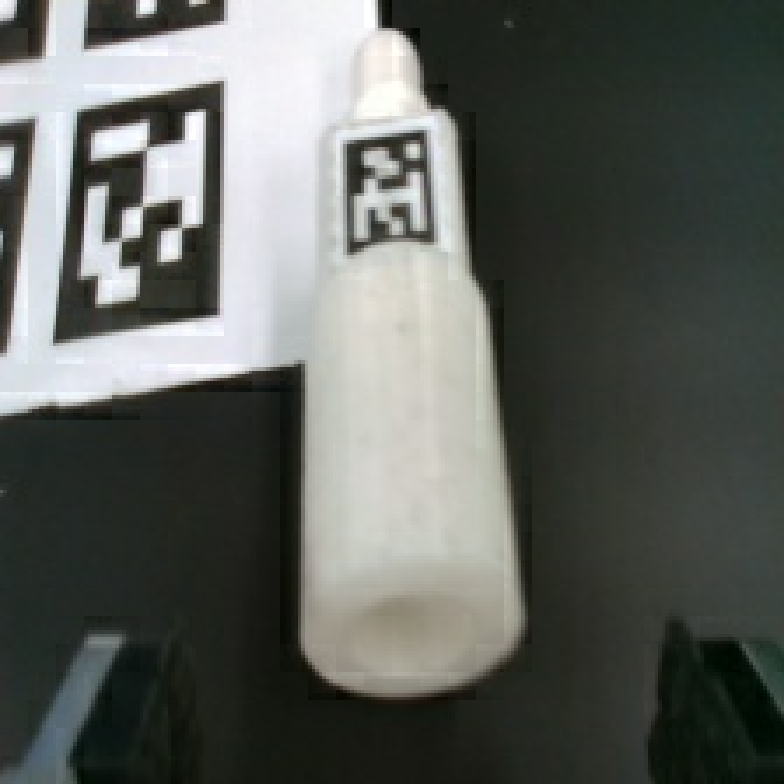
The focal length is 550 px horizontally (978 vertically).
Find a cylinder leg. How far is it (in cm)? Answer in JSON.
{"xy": [404, 421], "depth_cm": 9.9}
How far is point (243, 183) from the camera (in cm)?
16.7
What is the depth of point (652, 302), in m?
0.150
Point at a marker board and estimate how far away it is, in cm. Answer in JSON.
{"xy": [106, 211], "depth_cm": 16.8}
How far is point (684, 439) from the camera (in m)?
0.141
